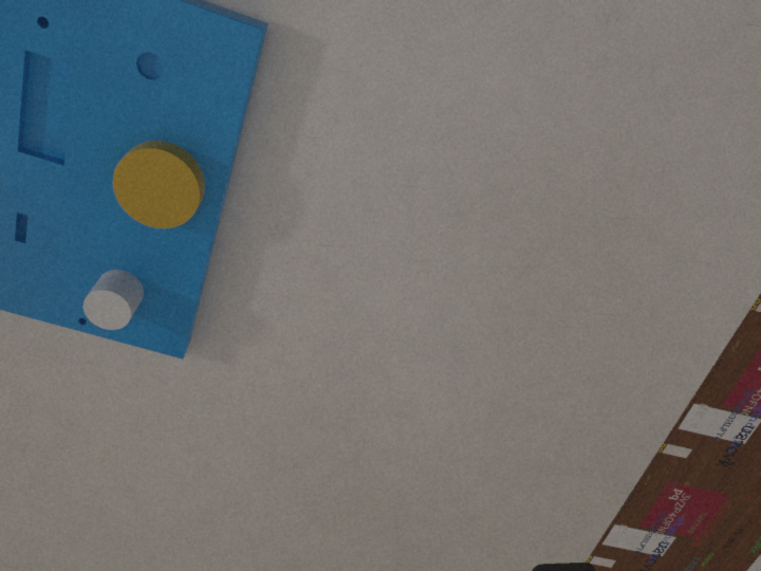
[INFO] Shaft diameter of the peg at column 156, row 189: 1.8 in
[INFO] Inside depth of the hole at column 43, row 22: 0.4 in
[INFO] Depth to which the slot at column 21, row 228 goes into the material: 0.2 in
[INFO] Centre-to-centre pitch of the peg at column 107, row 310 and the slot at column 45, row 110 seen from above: 4.2 in
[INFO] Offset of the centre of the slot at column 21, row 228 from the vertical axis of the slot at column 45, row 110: 2.9 in
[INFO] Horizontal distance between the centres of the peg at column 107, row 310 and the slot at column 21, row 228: 2.5 in
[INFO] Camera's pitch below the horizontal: 59°
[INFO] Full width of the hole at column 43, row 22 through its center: 0.2 in
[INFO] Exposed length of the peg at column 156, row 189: 0.5 in
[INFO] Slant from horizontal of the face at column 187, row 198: 0°
